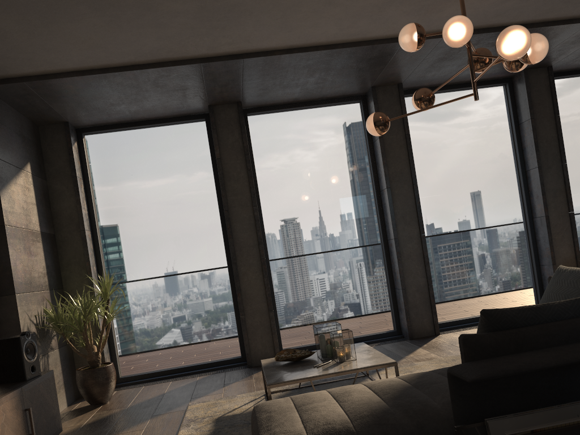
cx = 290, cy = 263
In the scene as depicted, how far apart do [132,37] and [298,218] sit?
9.17 feet

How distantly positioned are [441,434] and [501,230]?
15.5 feet

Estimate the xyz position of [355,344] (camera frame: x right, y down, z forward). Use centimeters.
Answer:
(57, 71, 439)

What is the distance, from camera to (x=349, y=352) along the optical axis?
376 cm

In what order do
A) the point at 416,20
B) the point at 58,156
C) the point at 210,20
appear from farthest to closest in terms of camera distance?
the point at 58,156
the point at 416,20
the point at 210,20

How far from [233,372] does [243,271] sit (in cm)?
113

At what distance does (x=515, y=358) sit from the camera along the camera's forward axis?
83.0 inches

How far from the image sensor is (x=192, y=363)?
5.90m

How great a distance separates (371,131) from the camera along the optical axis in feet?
13.1

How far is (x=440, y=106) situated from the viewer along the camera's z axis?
6260 millimetres

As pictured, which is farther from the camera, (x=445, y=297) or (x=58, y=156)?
(x=445, y=297)

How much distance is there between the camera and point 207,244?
5.93 m

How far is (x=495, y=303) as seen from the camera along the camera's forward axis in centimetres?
631

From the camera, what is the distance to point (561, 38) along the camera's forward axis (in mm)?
5229

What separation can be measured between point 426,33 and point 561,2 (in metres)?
1.18

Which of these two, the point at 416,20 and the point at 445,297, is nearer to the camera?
the point at 416,20

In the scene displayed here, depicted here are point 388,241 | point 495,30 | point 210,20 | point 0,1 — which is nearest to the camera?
point 0,1

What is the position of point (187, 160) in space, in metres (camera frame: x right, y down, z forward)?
(-1.21, -1.22, 5.92)

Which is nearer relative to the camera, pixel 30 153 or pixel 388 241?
pixel 30 153

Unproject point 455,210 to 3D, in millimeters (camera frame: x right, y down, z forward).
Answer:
(2075, -656, 6266)

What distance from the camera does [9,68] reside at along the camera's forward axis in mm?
4148

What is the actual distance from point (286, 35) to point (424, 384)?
10.5ft

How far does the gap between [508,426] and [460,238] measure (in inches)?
178
